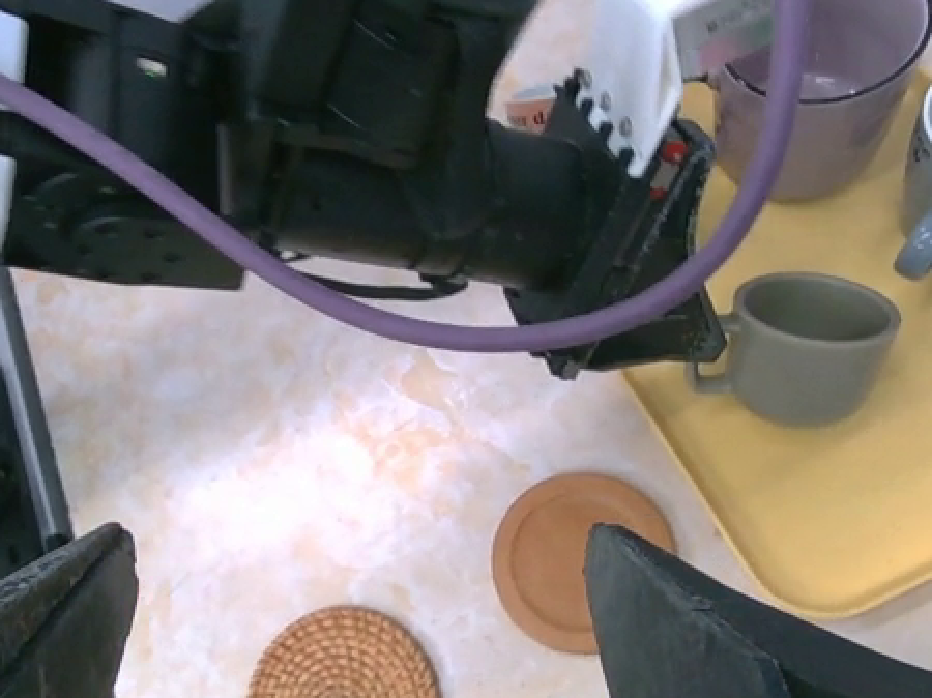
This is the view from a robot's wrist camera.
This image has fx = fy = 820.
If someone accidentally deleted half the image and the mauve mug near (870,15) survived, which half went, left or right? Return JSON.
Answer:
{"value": "left"}
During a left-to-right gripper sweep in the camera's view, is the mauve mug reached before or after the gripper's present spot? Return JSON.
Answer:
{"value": "after"}
